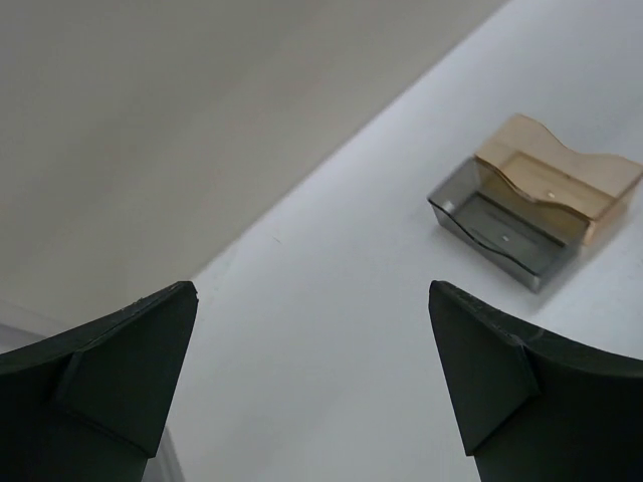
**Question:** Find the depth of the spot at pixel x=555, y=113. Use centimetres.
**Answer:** Roughly 54.2 centimetres.

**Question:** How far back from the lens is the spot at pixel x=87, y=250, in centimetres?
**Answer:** The depth is 55.2 centimetres.

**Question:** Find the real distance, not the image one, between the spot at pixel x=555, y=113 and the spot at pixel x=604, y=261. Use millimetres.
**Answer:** 229 millimetres

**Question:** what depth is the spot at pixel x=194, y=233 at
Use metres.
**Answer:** Close to 0.627 metres.

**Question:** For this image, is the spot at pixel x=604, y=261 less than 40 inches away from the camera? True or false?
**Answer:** true

